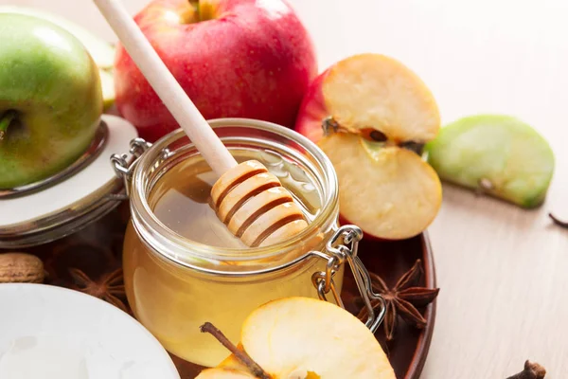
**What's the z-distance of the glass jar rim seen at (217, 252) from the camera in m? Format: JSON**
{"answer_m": 0.369}

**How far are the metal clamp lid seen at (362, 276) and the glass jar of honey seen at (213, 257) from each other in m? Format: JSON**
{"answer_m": 0.063}

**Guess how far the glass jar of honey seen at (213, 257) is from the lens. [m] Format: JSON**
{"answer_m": 0.369}

